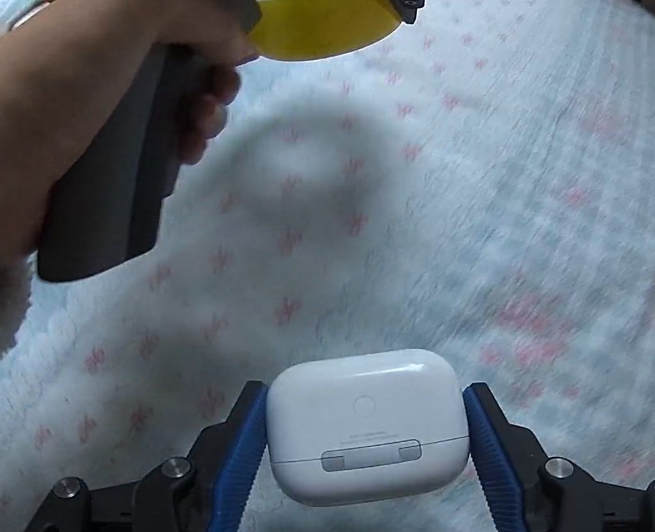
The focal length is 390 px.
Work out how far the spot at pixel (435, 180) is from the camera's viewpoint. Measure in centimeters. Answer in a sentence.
I'd estimate 22.3 cm.
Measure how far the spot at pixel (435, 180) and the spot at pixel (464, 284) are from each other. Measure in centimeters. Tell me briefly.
Approximately 6.9 cm.
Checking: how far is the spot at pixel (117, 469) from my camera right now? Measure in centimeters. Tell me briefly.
Roughly 16.0 cm.
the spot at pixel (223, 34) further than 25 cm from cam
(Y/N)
N.
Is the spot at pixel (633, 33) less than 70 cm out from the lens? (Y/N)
Y.
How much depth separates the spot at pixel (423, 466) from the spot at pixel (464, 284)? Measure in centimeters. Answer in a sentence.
I'd say 9.9 cm.
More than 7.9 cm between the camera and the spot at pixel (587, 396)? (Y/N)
Y.
